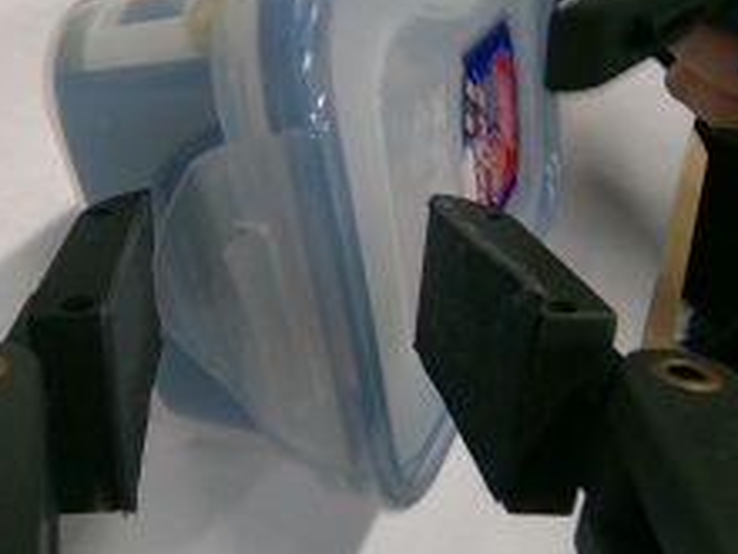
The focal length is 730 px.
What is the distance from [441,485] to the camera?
182mm

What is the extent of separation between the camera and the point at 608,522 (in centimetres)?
7.8

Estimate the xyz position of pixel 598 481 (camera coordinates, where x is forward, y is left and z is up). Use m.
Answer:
(0.080, -0.023, -0.021)

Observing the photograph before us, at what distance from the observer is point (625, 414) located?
7.4 cm

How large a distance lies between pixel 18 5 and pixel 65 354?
13.1 centimetres

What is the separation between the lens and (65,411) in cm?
7.6

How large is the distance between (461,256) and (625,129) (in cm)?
31.7

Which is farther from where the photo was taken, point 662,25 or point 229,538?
point 662,25

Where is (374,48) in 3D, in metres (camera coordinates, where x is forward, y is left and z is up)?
(0.106, 0.000, 0.033)

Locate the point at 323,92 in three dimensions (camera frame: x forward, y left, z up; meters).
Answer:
(0.092, 0.006, 0.023)

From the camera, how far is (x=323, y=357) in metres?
0.104

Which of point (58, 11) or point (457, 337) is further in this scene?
point (58, 11)

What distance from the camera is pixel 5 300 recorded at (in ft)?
0.424

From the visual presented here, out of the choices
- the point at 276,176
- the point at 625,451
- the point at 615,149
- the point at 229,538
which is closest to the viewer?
the point at 625,451

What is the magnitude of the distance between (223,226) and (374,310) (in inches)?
0.98

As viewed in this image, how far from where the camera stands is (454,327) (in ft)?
0.314

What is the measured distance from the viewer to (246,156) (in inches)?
3.71

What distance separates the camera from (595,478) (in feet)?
0.265

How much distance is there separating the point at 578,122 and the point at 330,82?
0.912ft

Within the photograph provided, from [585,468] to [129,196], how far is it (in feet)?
0.223

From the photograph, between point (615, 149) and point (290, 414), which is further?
point (615, 149)

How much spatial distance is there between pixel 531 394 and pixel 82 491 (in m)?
0.051

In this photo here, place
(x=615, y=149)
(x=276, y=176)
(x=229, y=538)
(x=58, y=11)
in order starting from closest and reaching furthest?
(x=276, y=176)
(x=229, y=538)
(x=58, y=11)
(x=615, y=149)
